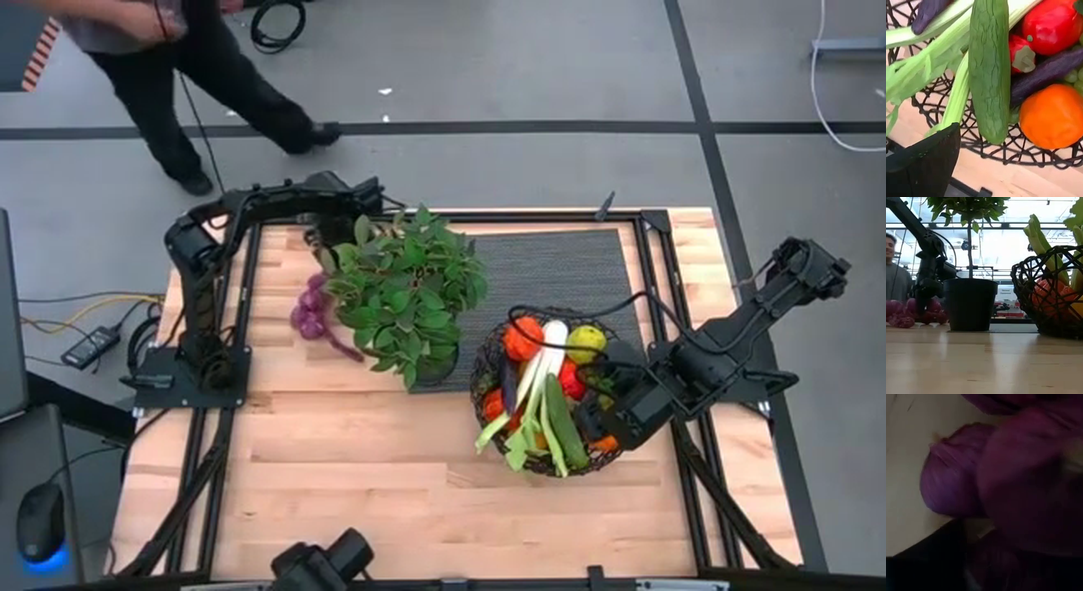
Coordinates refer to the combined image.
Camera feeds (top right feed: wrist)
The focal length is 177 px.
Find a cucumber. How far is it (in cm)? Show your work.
Pixel: (989, 71)
Edges: (969, 72), (1010, 72)
Span in the image = 1010 - 969 = 41 px
Real span ≈ 4.0 cm
Distance from the camera = focal length × real span / span in the image = 177 × 4.0 / 41 = 17.3 cm
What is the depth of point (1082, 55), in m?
0.189
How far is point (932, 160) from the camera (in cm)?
7.1
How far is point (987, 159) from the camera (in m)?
0.336
